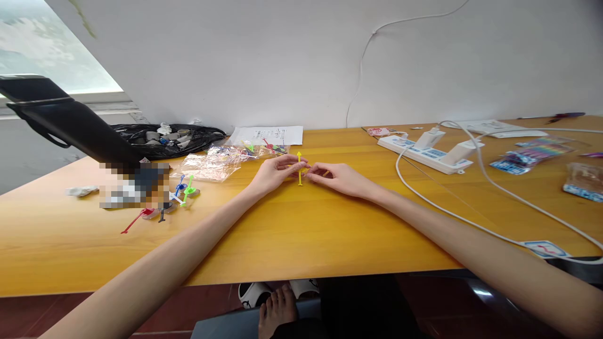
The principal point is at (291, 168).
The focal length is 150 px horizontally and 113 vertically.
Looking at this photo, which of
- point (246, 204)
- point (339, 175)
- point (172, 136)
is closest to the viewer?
point (246, 204)

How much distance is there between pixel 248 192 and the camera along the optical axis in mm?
259

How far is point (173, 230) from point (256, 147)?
323 millimetres

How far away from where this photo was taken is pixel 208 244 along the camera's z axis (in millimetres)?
207

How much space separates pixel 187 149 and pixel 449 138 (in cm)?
99.9

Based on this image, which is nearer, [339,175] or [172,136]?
[339,175]

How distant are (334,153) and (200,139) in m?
0.440

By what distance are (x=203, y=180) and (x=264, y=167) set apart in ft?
0.588

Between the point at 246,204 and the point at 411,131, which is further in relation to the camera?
the point at 411,131

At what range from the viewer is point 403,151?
1.348 ft

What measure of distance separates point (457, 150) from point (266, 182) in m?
0.418

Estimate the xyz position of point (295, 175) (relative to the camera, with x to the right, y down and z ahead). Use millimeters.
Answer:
(9, 22, 344)

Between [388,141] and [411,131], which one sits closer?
[388,141]

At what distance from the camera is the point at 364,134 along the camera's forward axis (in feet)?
1.874

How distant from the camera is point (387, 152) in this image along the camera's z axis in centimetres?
44.3

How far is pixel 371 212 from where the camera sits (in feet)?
0.872

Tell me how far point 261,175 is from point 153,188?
0.516 m

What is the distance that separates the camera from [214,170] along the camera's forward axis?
38.9cm

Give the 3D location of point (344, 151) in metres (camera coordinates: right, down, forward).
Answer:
(0.170, -0.070, 0.476)

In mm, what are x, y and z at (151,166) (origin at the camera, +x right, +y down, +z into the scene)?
(-501, -9, 533)

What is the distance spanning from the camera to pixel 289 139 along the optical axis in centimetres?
52.9

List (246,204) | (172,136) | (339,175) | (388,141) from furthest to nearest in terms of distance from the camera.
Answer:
(172,136) → (388,141) → (339,175) → (246,204)

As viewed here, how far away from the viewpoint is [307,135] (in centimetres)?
65.8
